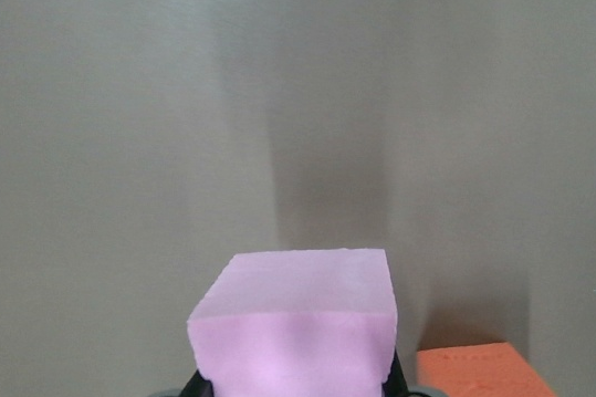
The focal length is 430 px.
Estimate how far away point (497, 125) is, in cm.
24.4
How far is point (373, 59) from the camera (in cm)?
23.4
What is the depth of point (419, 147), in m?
0.24
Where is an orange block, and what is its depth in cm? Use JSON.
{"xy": [477, 376], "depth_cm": 23.7}
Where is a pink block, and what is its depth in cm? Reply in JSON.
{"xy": [292, 332], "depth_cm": 12.7}
